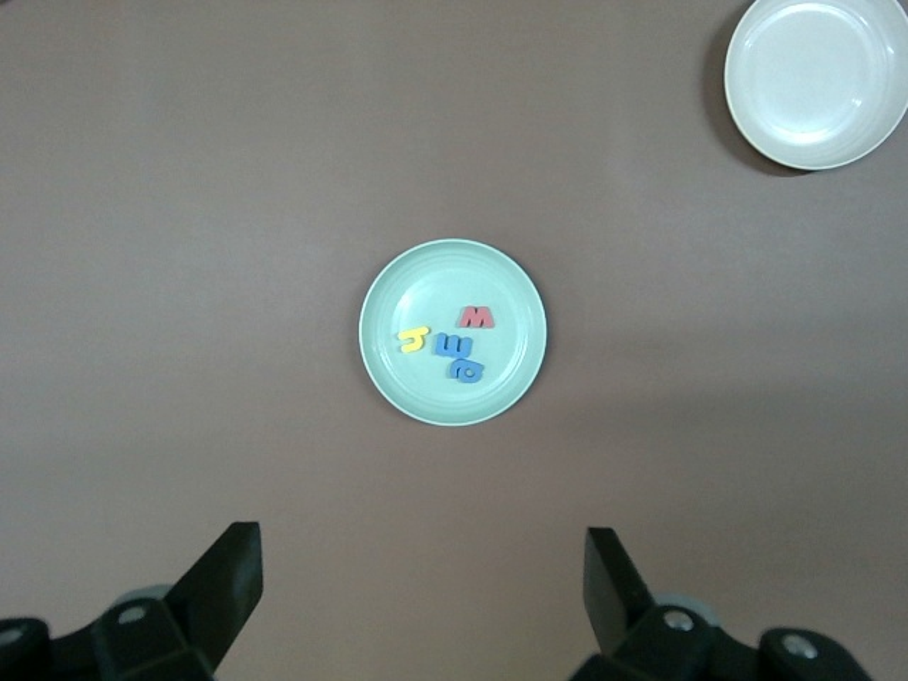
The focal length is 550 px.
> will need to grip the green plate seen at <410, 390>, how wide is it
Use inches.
7.9 inches
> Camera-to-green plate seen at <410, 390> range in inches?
23.9 inches
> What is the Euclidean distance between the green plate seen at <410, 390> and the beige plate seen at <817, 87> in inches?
21.5 inches
